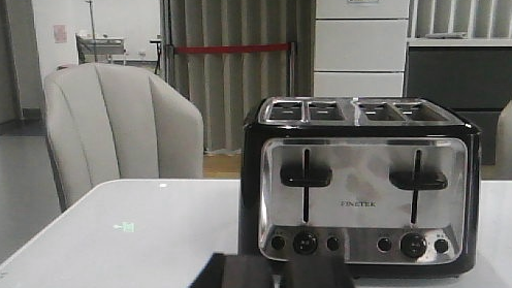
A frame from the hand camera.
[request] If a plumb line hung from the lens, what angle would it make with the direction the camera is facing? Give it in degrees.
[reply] 77°
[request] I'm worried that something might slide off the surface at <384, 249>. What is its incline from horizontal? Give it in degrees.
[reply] 70°
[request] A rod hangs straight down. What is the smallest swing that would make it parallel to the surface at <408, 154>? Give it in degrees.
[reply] 0°
